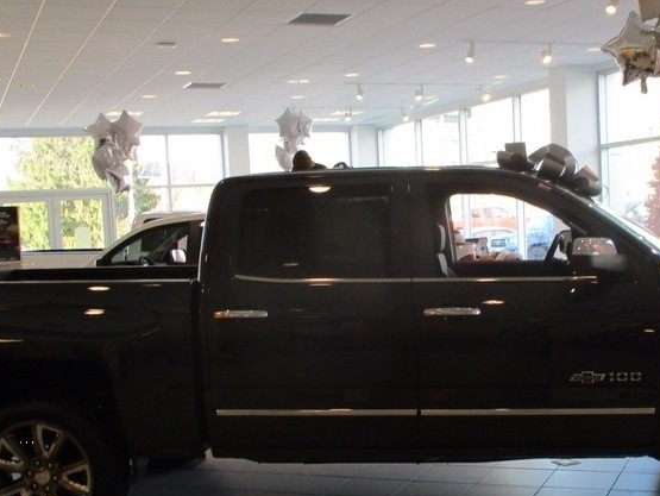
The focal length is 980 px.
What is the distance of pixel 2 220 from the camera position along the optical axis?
10446 mm

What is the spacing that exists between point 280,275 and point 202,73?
10376 millimetres

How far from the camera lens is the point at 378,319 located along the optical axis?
4.27 metres

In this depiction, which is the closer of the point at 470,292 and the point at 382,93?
the point at 470,292

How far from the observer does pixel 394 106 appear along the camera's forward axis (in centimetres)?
1965

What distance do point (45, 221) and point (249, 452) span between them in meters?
16.8

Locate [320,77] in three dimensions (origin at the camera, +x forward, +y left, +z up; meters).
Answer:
(15.33, 0.13, 2.62)

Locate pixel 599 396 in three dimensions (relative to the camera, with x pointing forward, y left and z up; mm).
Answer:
(4105, -1158, -637)

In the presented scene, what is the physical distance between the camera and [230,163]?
70.4 ft

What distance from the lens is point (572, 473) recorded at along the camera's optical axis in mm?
5484

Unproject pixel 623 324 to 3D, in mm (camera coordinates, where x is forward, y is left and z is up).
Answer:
(4093, -1253, -324)

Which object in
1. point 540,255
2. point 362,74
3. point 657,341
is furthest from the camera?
point 362,74

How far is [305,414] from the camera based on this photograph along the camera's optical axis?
4.31m

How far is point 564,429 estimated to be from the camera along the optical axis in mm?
4149

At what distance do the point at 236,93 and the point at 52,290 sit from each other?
40.5ft

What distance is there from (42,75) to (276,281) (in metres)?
10.4

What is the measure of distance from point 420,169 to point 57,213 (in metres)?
16.8

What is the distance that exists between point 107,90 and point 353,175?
11857 millimetres

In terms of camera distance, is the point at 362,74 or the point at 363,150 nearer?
the point at 362,74

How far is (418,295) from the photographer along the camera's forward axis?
4268mm

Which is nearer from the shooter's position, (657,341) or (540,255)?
(657,341)

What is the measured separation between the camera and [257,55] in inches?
514

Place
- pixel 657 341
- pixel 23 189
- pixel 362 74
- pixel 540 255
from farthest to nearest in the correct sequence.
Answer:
pixel 23 189
pixel 362 74
pixel 540 255
pixel 657 341
